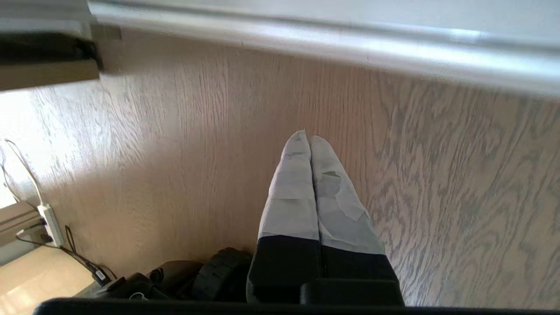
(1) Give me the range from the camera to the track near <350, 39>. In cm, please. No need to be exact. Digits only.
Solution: 27
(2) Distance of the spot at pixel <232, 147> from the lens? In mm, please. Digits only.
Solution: 496
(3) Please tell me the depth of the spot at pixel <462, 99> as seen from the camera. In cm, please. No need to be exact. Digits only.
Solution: 29
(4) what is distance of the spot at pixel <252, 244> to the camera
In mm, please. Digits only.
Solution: 571
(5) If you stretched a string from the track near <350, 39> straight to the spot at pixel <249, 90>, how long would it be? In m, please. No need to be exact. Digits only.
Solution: 0.20
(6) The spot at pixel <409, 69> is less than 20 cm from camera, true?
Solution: no
